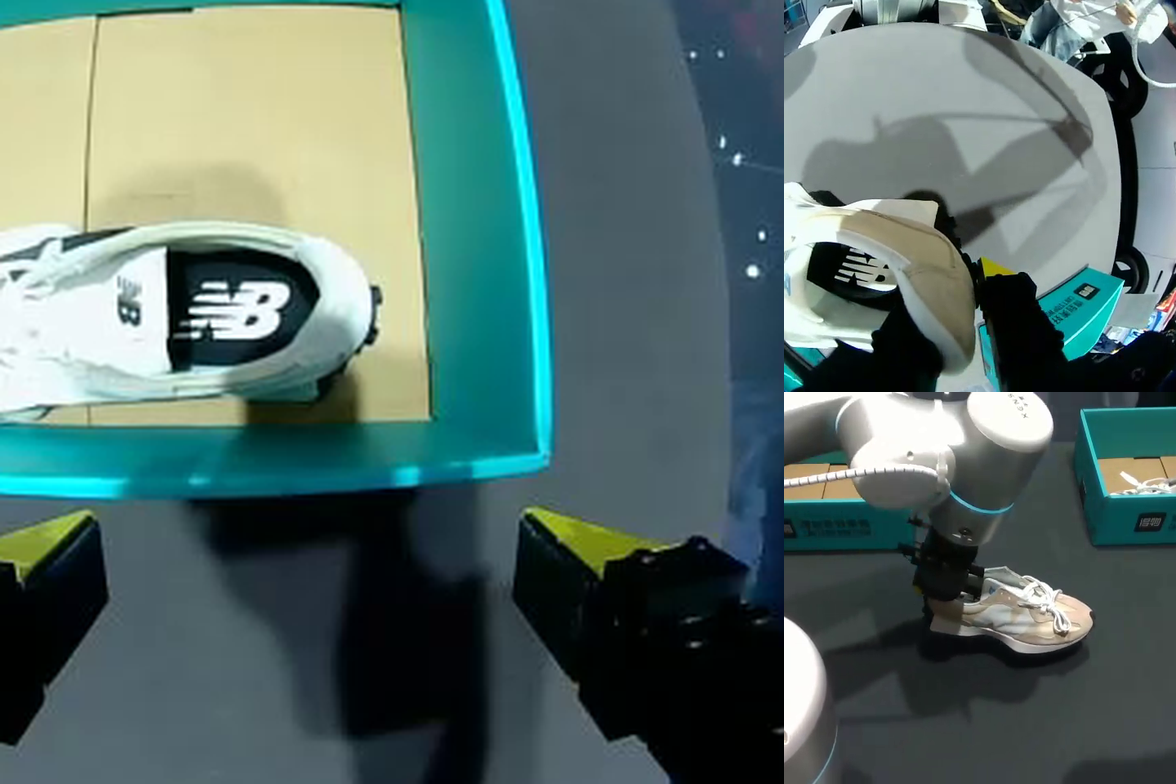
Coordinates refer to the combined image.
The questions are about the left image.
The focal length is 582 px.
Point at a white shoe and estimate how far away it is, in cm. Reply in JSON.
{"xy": [110, 317], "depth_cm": 23.9}
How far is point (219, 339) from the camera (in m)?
0.29
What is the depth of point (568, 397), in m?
0.37
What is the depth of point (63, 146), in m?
0.34
